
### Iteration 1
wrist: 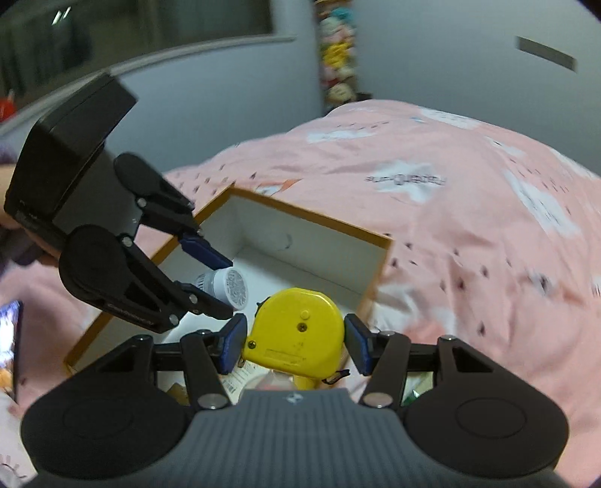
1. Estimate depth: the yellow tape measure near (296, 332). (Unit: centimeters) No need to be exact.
About 13 centimeters from the camera.

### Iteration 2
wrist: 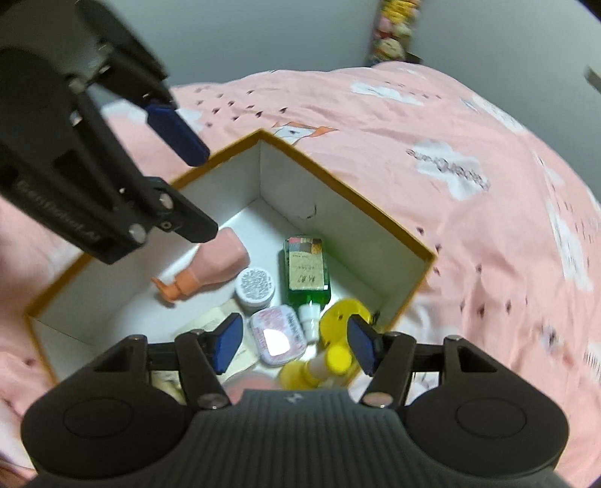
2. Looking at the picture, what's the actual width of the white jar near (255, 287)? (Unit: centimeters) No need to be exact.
It measures about 4 centimeters.
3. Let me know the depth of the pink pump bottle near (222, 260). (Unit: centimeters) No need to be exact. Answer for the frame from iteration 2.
Maybe 28 centimeters.
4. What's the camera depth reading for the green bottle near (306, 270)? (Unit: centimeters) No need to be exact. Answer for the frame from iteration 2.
I'd estimate 30 centimeters.
